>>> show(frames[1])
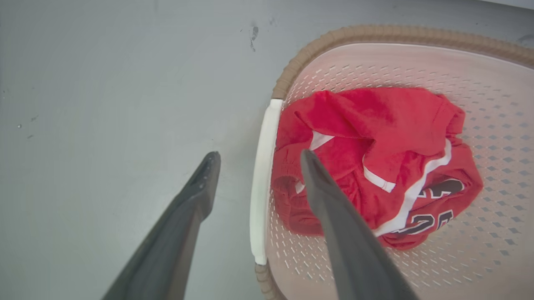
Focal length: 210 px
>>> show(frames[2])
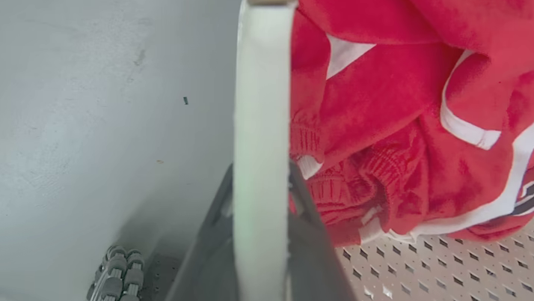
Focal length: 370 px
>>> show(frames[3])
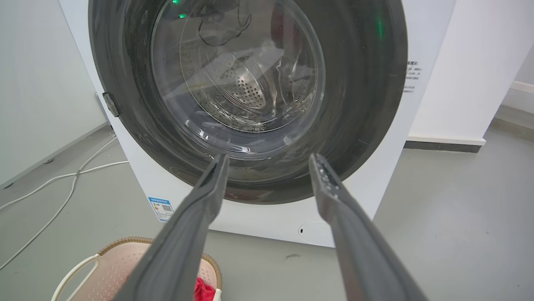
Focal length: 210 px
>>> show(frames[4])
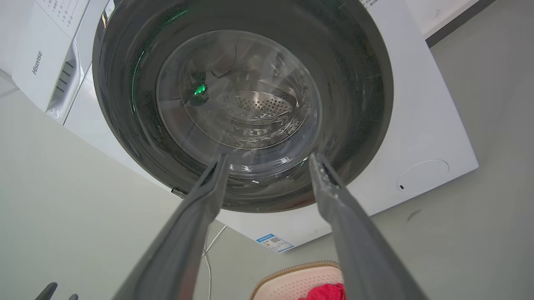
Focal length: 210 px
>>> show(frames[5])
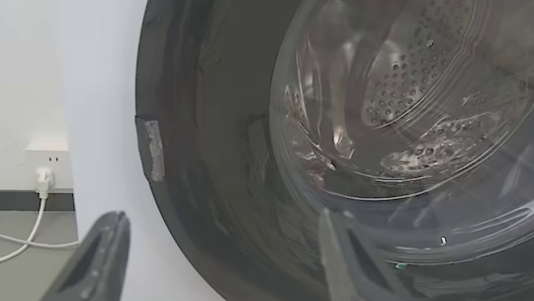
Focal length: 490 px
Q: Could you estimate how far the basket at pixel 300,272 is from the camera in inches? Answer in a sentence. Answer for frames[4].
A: The basket at pixel 300,272 appears at a camera distance of 19.1 inches.
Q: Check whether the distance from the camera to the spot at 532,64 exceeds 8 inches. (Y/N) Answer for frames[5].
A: Y
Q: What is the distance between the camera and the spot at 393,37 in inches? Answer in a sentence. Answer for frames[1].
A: The spot at 393,37 lies at roughly 6.2 inches from the camera.
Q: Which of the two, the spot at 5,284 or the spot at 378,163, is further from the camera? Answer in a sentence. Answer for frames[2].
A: In terms of distance to the camera, between the spot at 5,284 and the spot at 378,163 the larger belongs to the spot at 5,284.
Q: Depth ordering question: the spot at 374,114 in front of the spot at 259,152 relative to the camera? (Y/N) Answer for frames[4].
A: Y
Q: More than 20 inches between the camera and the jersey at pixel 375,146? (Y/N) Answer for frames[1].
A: N
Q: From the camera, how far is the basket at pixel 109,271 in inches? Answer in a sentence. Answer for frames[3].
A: Judging by eye, the basket at pixel 109,271 is 18.2 inches from the camera.
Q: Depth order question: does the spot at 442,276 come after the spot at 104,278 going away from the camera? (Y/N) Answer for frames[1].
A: N
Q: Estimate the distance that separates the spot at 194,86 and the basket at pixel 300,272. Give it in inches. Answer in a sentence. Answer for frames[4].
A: In the real scene, the spot at 194,86 and the basket at pixel 300,272 are separated by 18.8 inches, point to point.
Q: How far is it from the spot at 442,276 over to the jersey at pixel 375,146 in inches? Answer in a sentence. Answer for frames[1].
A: The distance of the spot at 442,276 from the jersey at pixel 375,146 is about 7.1 inches.
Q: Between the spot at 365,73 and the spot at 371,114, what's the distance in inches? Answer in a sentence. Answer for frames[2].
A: The real-world distance between the spot at 365,73 and the spot at 371,114 is approximately 0.9 inches.
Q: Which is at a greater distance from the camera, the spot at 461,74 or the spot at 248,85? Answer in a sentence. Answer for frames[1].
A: When the spot at 461,74 and the spot at 248,85 are compared by camera distance, the farther is the spot at 248,85.
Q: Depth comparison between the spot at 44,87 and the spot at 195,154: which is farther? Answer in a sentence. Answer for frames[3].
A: Of the pair the spot at 44,87 and the spot at 195,154, the one farther out is the spot at 44,87.
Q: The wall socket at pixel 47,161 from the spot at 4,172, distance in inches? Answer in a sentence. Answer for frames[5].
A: A string stretched from the wall socket at pixel 47,161 to the spot at 4,172 would measure 4.1 inches.
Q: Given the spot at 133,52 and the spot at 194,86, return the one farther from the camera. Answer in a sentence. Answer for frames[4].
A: As for the spot at 133,52 and the spot at 194,86, the farther away is the spot at 194,86.
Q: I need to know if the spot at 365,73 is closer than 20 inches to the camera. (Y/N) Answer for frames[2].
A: Y
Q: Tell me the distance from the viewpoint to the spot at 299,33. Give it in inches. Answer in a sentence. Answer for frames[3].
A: The spot at 299,33 appears at a camera distance of 12.1 inches.
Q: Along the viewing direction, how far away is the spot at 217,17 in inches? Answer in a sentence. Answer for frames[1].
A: Relative to the camera, the spot at 217,17 sits at a depth of 12.7 inches.
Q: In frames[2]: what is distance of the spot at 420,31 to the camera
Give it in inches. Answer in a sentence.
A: Judging by eye, the spot at 420,31 is 7.3 inches from the camera.
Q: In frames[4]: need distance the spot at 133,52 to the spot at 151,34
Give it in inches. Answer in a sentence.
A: A straight line from the spot at 133,52 to the spot at 151,34 would be 1.7 inches long.
